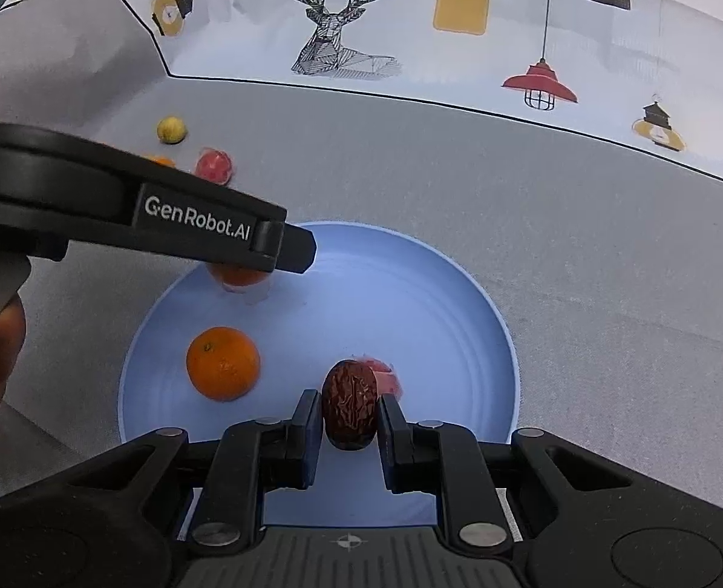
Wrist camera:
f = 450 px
I want to know how far the surface at (26,545) is from the camera. Measure in inches.
Answer: 1.7
camera to the surface at (303,314) distance pls
Measure in inches.
Answer: 10.2
Hey, which is nearer the camera, the surface at (497,270) or the surface at (222,23)?
Answer: surface at (497,270)
camera to the surface at (194,126) distance pls
Measure in inches.
Answer: 15.9
